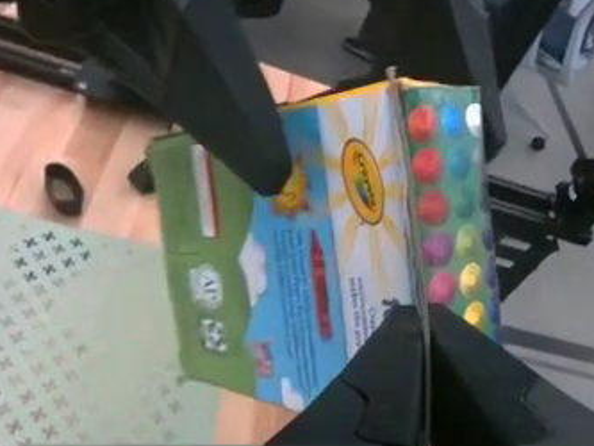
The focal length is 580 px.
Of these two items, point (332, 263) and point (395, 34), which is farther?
point (395, 34)

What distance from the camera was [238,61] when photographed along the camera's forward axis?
11.4 centimetres

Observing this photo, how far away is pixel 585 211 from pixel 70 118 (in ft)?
2.177

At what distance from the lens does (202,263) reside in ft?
0.522

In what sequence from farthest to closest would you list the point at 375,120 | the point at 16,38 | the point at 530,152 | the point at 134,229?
the point at 530,152
the point at 16,38
the point at 134,229
the point at 375,120

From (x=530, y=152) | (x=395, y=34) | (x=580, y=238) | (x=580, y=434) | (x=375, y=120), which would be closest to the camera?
(x=580, y=434)

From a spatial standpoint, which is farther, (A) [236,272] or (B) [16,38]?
(B) [16,38]

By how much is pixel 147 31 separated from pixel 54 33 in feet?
0.098

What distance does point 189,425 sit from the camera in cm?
32.2

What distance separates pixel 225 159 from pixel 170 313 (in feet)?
0.860

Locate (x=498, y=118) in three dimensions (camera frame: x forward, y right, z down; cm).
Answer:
(13.9, 5.0, -2.6)

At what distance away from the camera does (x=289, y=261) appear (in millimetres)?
132

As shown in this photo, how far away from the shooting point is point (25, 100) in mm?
651

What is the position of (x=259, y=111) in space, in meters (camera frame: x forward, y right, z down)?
(0.113, -0.007, -0.021)

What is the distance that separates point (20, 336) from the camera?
33.0 centimetres

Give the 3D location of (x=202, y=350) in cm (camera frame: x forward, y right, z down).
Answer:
(16.8, -2.6, 3.6)

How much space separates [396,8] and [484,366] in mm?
125

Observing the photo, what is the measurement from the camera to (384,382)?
0.235 feet

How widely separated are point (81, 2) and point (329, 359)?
9.9 centimetres

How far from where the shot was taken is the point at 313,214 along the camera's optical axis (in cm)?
12.4

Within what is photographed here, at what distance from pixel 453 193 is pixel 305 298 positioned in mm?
42

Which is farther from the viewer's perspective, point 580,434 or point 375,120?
point 375,120

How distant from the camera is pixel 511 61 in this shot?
61.1 cm
